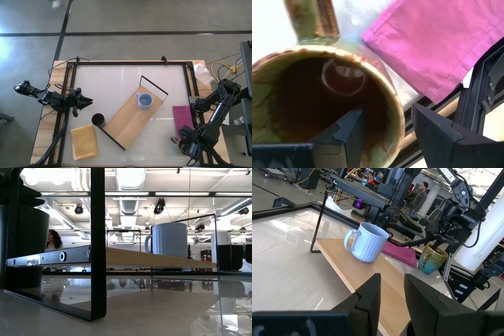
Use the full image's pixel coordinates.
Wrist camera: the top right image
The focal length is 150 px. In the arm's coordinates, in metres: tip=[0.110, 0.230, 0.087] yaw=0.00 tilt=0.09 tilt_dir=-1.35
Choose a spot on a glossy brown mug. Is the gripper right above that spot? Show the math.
Glossy brown mug: at (313, 97)
Spot straight below the gripper: (392, 110)
Error right in the image ≈ -0.085 m
Error up in the image ≈ -0.026 m, ignoring height (the point only appears above the landing spot because of the viewpoint)
Image right, in the arm's axes = (cos(yaw), sin(yaw)) = (cos(0.00), sin(0.00)) = (1.000, 0.000)
Image up, in the arm's axes = (-sin(yaw), cos(yaw)) = (0.000, 1.000)
Move = error right × image right + error up × image up = -0.085 × (1.000, 0.000) + (-0.026) × (0.000, 1.000) = (-0.085, -0.026) m
Target = tip + move = (0.110, 0.230) + (-0.085, -0.026) = (0.025, 0.204) m
Length of the move = √((-0.085)² + (-0.026)²) = 0.089 m
Lined up (within 0.02 m)? 0.089 ≥ 0.02, so no
